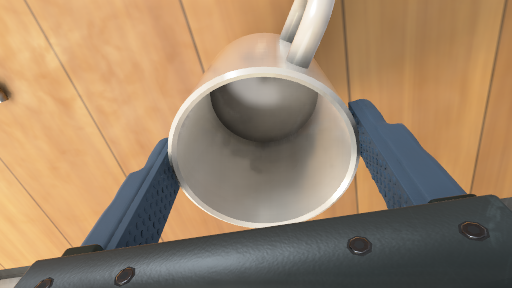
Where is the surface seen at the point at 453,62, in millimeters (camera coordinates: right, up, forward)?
(179, 74, 261)

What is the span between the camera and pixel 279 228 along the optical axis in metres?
0.07

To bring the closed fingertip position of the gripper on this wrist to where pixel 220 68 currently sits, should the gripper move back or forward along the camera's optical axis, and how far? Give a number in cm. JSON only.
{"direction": "back", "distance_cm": 2.4}

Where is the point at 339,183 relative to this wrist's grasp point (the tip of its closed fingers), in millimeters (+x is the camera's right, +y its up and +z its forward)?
(38, -24, -8)

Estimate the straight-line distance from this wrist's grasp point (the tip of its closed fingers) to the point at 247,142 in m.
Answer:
0.07

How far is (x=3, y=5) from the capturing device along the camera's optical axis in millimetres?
247

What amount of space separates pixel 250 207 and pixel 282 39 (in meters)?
0.10

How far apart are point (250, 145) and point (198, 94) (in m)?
0.11

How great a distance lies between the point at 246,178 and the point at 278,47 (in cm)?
8.4

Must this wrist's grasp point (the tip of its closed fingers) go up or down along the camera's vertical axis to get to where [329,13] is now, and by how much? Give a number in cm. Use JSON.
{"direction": "up", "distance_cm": 4.8}

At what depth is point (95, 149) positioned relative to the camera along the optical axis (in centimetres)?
32.0

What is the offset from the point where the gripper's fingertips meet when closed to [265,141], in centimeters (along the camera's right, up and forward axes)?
(0.4, -0.2, 7.6)

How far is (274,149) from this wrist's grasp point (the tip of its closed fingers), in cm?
6.7

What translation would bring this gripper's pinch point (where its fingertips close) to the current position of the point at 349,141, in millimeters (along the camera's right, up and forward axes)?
(40, -3, -19)

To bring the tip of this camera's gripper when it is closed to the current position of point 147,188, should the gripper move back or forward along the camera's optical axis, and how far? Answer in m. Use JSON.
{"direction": "back", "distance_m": 0.036}

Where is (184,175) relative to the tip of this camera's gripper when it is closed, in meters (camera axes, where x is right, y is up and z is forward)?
(-0.039, -0.020, -0.008)

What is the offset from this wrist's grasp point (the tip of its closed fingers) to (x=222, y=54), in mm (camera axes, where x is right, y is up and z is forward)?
(-23, 47, 12)

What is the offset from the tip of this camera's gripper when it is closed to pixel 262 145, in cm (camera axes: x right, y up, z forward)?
(0.2, -0.6, 7.2)

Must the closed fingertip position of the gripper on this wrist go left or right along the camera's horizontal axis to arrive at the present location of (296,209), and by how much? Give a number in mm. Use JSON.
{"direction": "right", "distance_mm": 19}

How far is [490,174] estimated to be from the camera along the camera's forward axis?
323 millimetres
